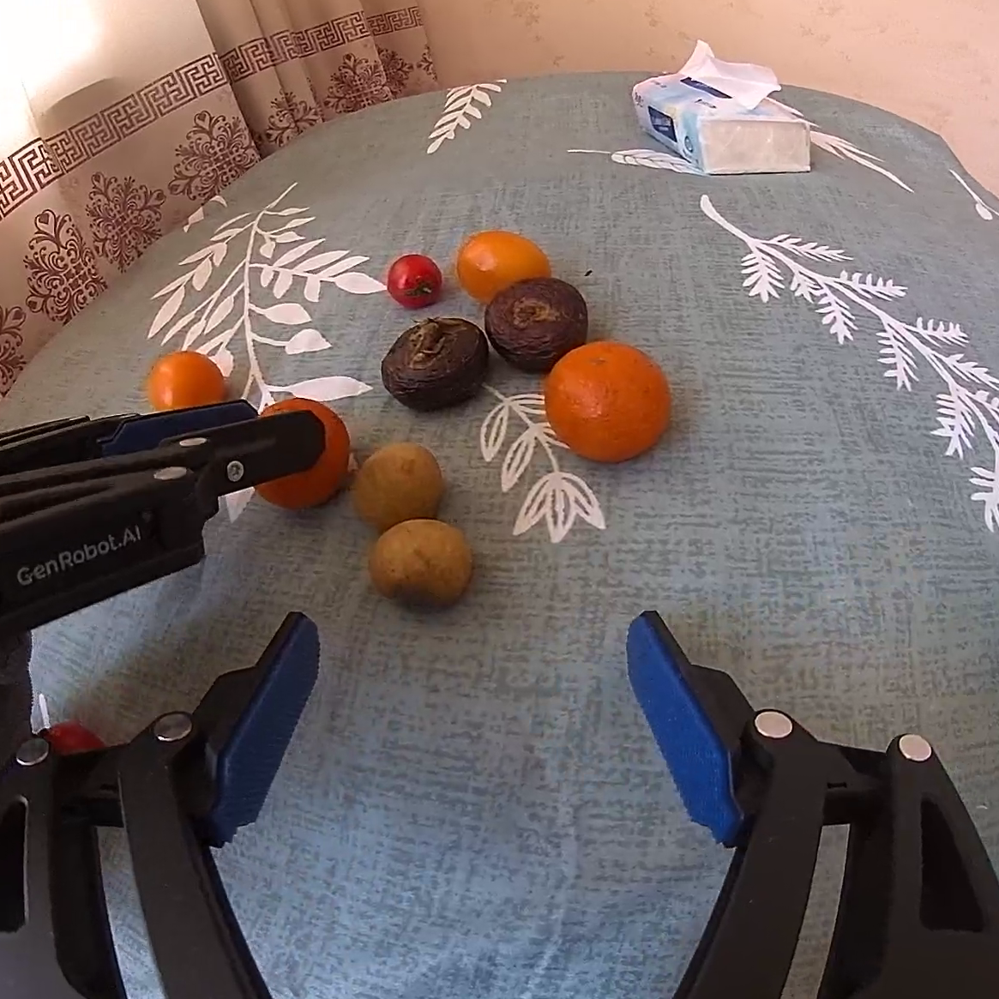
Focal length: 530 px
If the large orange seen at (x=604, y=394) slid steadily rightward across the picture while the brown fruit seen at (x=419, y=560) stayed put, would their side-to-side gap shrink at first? No
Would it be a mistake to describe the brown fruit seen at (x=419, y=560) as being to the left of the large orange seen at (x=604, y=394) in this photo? No
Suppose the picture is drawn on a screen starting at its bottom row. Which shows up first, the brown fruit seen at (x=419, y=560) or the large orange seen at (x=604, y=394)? The brown fruit
